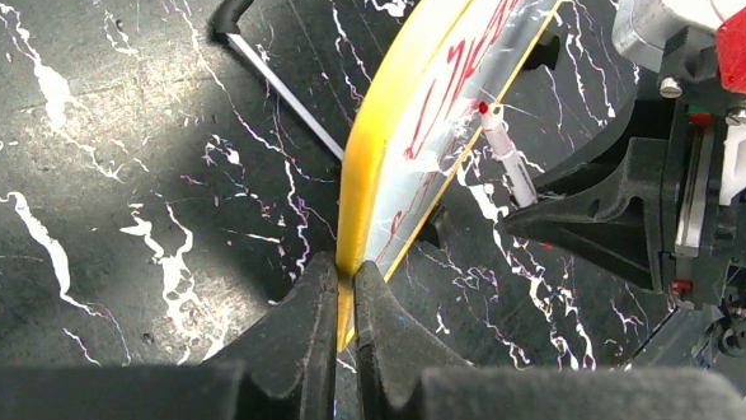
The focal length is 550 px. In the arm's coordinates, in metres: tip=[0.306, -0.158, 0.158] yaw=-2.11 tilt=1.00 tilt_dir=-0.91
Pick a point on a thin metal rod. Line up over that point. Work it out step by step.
Thin metal rod: pixel (238, 41)
Spot straight below the gripper: (210, 242)
Offset right in the picture ≈ 0.011 m
Offset up in the picture ≈ 0.101 m
Picture right, in the arm's axes = (cos(yaw), sin(yaw)) = (cos(-2.11), sin(-2.11)) = (-0.513, -0.858)
Picture up, in the arm's axes = (-sin(yaw), cos(yaw)) = (0.858, -0.513)
Move = offset right · picture right + offset up · picture up = 0.011 · (-0.513, -0.858) + 0.101 · (0.858, -0.513) = (0.081, -0.061) m
New position = tip + move = (0.306, -0.158) + (0.081, -0.061) = (0.387, -0.219) m
Distance to move = √(0.081² + (-0.061)²) = 0.101 m
Lined up before moving (within 0.02 m)? 0.101 ≥ 0.02, so no
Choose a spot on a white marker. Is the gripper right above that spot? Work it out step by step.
White marker: pixel (503, 150)
Spot straight below the gripper: (210, 242)
Offset right in the picture ≈ 0.103 m
Offset up in the picture ≈ 0.042 m
Picture right, in the arm's axes = (cos(yaw), sin(yaw)) = (cos(-2.11), sin(-2.11)) = (-0.513, -0.858)
Picture up, in the arm's axes = (-sin(yaw), cos(yaw)) = (0.858, -0.513)
Move = offset right · picture right + offset up · picture up = 0.103 · (-0.513, -0.858) + 0.042 · (0.858, -0.513) = (-0.017, -0.110) m
New position = tip + move = (0.306, -0.158) + (-0.017, -0.110) = (0.289, -0.268) m
Distance to move = √((-0.017)² + (-0.110)²) = 0.111 m
Lined up (within 0.02 m)? 0.111 ≥ 0.02, so no
